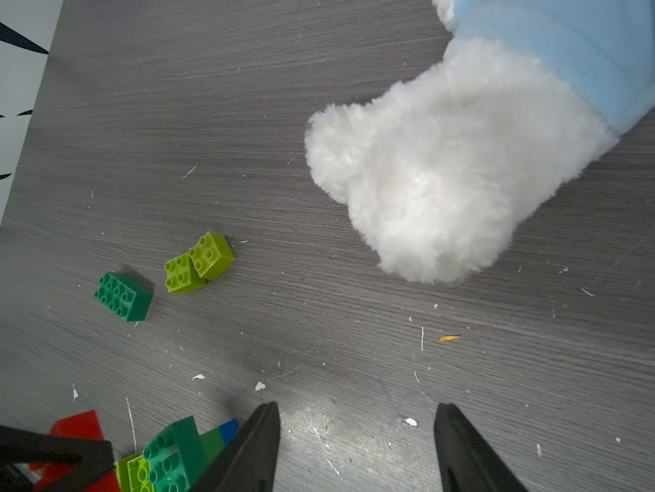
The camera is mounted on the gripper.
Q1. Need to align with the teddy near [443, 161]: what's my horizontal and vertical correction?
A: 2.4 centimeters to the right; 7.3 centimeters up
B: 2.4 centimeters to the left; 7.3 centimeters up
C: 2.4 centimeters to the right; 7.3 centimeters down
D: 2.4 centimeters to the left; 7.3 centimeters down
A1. A

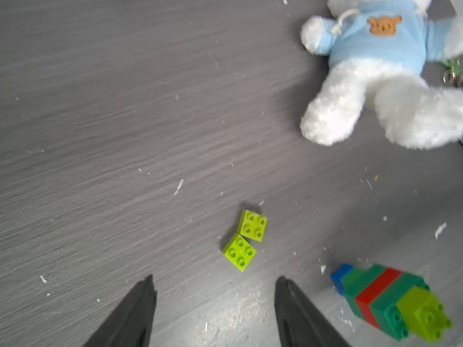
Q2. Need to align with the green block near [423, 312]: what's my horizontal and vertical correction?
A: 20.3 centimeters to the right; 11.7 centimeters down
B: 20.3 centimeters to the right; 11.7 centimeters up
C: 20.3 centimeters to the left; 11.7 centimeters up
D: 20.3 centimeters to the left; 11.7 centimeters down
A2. A

